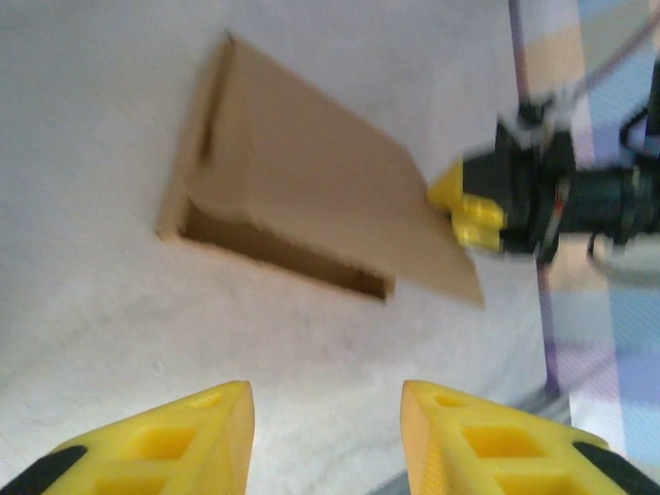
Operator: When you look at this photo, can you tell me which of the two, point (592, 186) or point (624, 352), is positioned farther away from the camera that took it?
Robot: point (624, 352)
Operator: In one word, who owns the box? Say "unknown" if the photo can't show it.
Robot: Unknown
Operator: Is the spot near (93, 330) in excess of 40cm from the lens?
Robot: nope
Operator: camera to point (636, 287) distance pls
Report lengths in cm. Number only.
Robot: 60.8
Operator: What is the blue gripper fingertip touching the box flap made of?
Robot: The fingertip touching the flap is yellow, not blue, and the photo doesn't make its material certain.
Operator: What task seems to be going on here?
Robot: Opening or closing a cardboard box
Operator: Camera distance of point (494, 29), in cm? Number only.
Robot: 62.0
